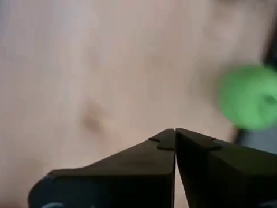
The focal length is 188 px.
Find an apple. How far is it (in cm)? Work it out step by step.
Pixel: (255, 96)
Edge pixels: (255, 65), (255, 130)
Span in the image = 130 - 65 = 65 px
Real span ≈ 8.7 cm
Depth = focal length × real span / span in the image = 188 × 8.7 / 65 = 25.2 cm
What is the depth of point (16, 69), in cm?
23.6
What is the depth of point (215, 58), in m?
0.264
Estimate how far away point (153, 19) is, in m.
0.238
